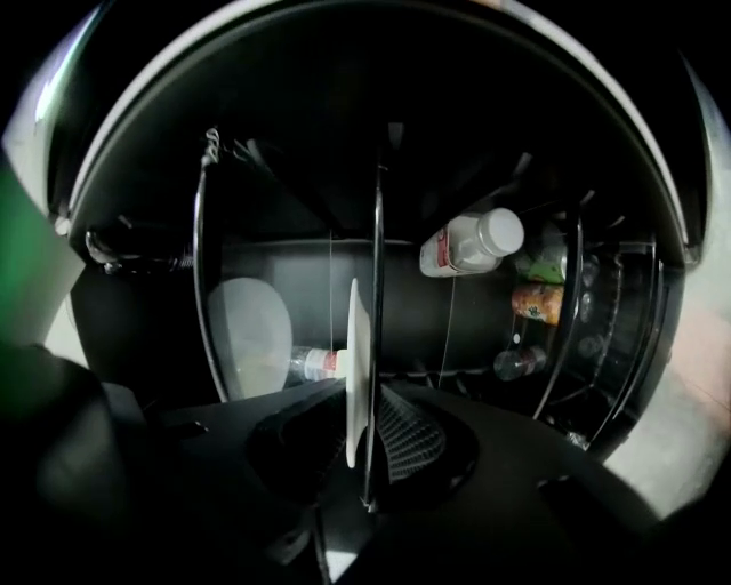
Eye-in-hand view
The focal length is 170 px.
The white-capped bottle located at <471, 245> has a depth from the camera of 0.144 m.
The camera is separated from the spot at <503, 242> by 0.115 m.
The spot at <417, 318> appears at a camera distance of 0.325 m.
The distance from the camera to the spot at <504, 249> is 0.117 m.
